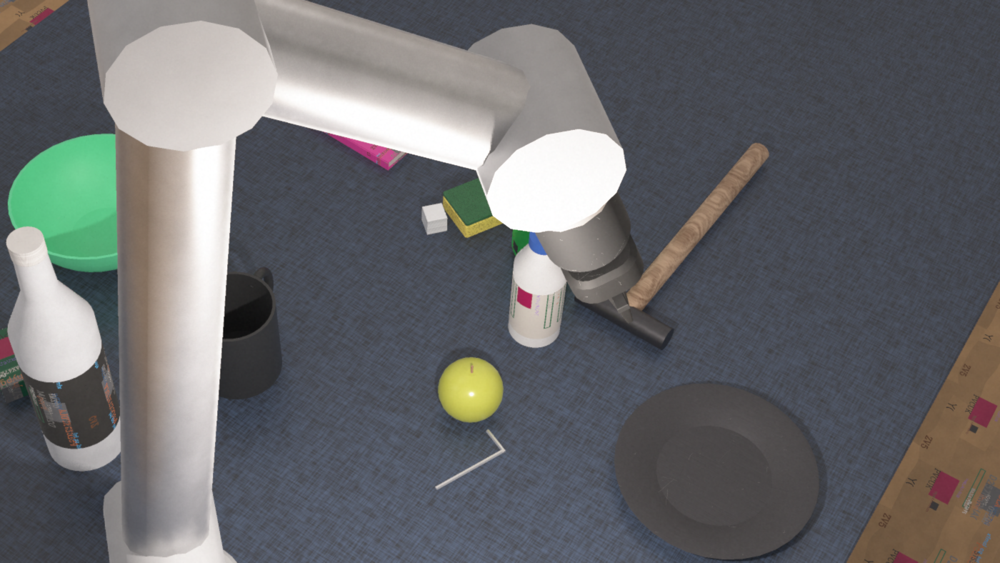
point (568,103) camera distance (meters) = 0.89
the plate seen at (716,471) camera distance (meters) = 1.43
point (650,429) camera distance (meters) = 1.45
the bottle seen at (536,296) camera distance (meters) = 1.45
the mug seen at (256,350) camera distance (meters) = 1.41
point (391,529) camera distance (meters) = 1.37
